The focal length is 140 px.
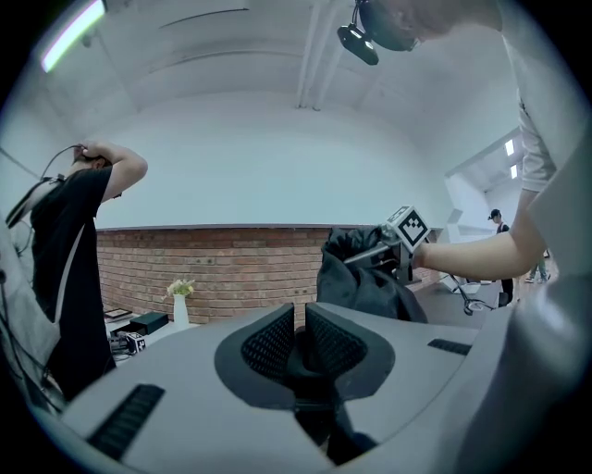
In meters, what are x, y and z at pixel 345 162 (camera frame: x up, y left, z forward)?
(0.659, -0.429, 1.124)

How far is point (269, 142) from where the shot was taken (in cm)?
102.3

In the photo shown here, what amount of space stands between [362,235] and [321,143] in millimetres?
1165

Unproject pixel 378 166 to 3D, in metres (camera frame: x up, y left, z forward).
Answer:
(0.710, -0.824, 1.209)

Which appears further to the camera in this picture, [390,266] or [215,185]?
[215,185]

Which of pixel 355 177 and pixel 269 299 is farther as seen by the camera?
pixel 355 177

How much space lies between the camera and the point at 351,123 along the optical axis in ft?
4.196

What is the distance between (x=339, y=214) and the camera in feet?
3.308

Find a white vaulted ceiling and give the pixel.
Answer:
[250,76]

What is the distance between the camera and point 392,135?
142.0cm

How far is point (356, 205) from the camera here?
105.6cm

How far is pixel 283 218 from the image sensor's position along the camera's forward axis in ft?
3.023

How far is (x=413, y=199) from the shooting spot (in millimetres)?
1229

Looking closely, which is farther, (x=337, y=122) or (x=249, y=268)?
(x=337, y=122)

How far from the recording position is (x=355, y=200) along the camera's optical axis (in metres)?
1.063

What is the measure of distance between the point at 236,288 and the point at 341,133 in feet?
5.524

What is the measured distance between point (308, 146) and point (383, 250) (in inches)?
45.36

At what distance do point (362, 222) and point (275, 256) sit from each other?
71.4 centimetres
